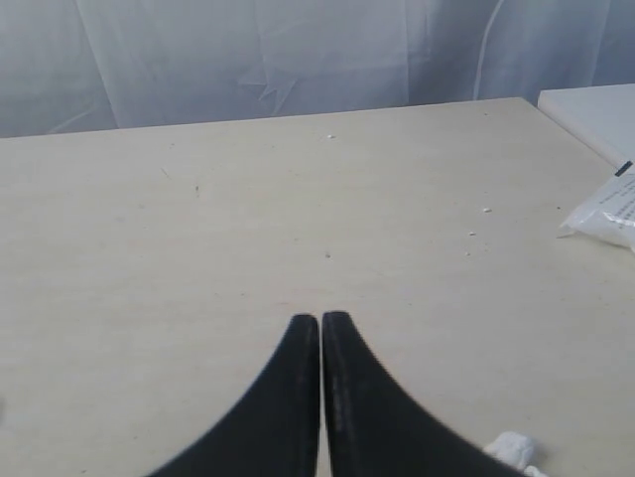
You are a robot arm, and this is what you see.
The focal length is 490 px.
Q1. how far left or right do the fingers have to go to be in line with the white scrap
A1. 10.2 centimeters to the right

Q2. How far does the hand need to go straight ahead to be even with the white scrap?
A2. 9.8 centimeters

Q3. How should the TCP move vertically in its camera image, up or down, to point straight at the white scrap?
A3. down

